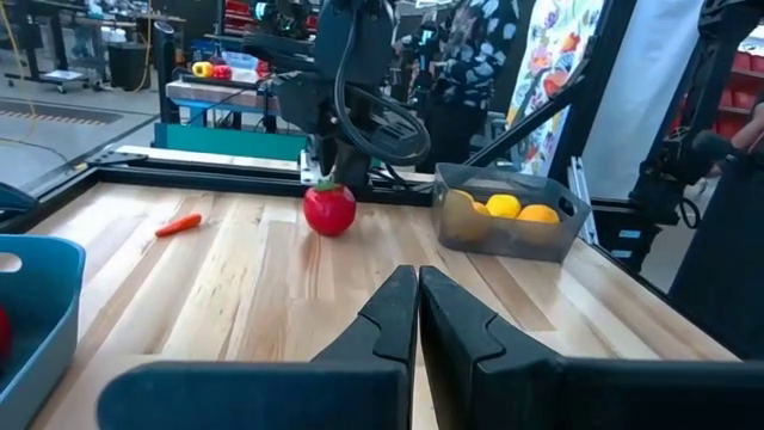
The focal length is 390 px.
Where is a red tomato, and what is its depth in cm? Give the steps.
Pixel: (330, 208)
Edge pixels: (313, 187), (349, 227)
Size in pixels = √((349 - 313)² + (227 - 187)²) = 54 px
Real size ≈ 6.8 cm
Depth = focal length · real size / size in pixels = 390 · 6.8 / 54 = 49.1 cm
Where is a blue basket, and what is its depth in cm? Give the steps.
Pixel: (36, 311)
Edge pixels: (42, 235), (42, 404)
Size in pixels = 404 - 235 = 169 px
Real size ≈ 10.9 cm
Depth = focal length · real size / size in pixels = 390 · 10.9 / 169 = 25.2 cm
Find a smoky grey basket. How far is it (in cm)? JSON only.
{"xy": [511, 227], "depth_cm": 50.4}
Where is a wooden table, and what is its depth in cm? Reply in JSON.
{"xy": [239, 287], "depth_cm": 37.7}
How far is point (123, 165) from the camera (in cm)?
57.4
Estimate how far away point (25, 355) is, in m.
0.254
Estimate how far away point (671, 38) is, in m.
2.311
